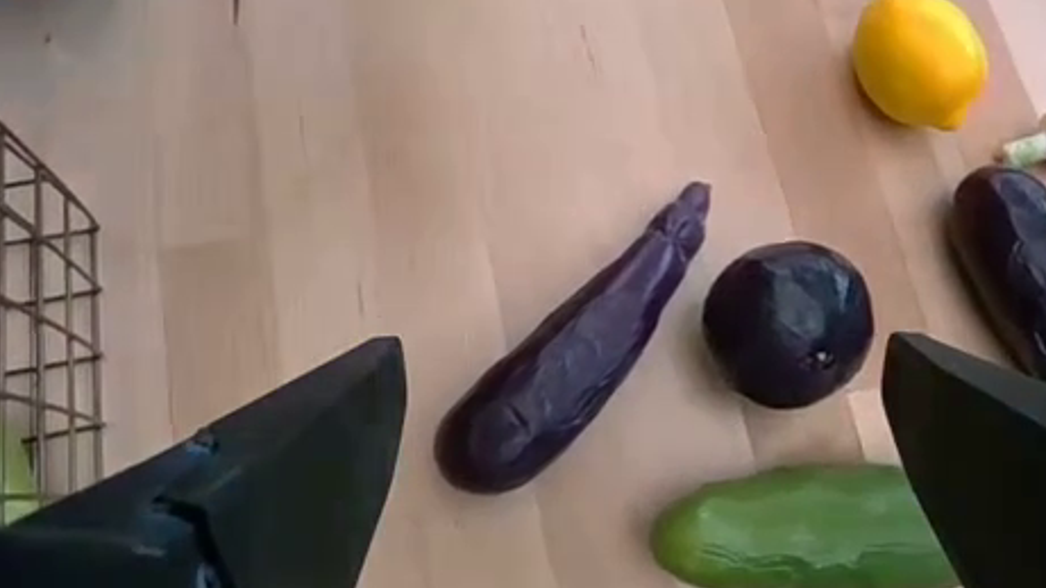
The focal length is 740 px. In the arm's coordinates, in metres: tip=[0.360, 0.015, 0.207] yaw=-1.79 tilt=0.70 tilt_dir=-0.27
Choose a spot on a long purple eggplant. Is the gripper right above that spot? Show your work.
Long purple eggplant: pixel (538, 396)
Going straight down, the gripper lands at: (571, 464)
Offset right in the image ≈ -0.013 m
Offset up in the image ≈ 0.023 m
Image right, in the arm's axes = (cos(yaw), sin(yaw)) = (cos(-1.79), sin(-1.79)) = (-0.217, -0.976)
Image up, in the arm's axes = (-sin(yaw), cos(yaw)) = (0.976, -0.217)
Move = offset right · image right + offset up · image up = -0.013 · (-0.217, -0.976) + 0.023 · (0.976, -0.217) = (0.025, 0.008) m
Goal = tip + move = (0.360, 0.015) + (0.025, 0.008) = (0.385, 0.023) m
Distance to move = √(0.025² + 0.008²) = 0.026 m
Lined up (within 0.02 m)? 0.026 ≥ 0.02, so no
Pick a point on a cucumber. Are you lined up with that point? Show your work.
Cucumber: pixel (802, 532)
Going straight down, the gripper lands at: (571, 464)
Offset right in the image ≈ 0.084 m
Offset up in the image ≈ -0.026 m
Image right, in the arm's axes = (cos(yaw), sin(yaw)) = (cos(-1.79), sin(-1.79)) = (-0.217, -0.976)
Image up, in the arm's axes = (-sin(yaw), cos(yaw)) = (0.976, -0.217)
Move = offset right · image right + offset up · image up = 0.084 · (-0.217, -0.976) + (-0.026) · (0.976, -0.217) = (-0.044, -0.076) m
Goal = tip + move = (0.360, 0.015) + (-0.044, -0.076) = (0.316, -0.061) m
Distance to move = √((-0.044)² + (-0.076)²) = 0.088 m
Lined up (within 0.02 m)? 0.088 ≥ 0.02, so no
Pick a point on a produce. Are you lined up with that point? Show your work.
Produce: pixel (786, 307)
Going straight down, the gripper lands at: (571, 464)
Offset right in the image ≈ 0.081 m
Offset up in the image ≈ 0.055 m
Image right, in the arm's axes = (cos(yaw), sin(yaw)) = (cos(-1.79), sin(-1.79)) = (-0.217, -0.976)
Image up, in the arm's axes = (-sin(yaw), cos(yaw)) = (0.976, -0.217)
Move = offset right · image right + offset up · image up = 0.081 · (-0.217, -0.976) + 0.055 · (0.976, -0.217) = (0.036, -0.091) m
Goal = tip + move = (0.360, 0.015) + (0.036, -0.091) = (0.396, -0.076) m
Distance to move = √(0.036² + (-0.091)²) = 0.098 m
Lined up (within 0.02 m)? 0.098 ≥ 0.02, so no
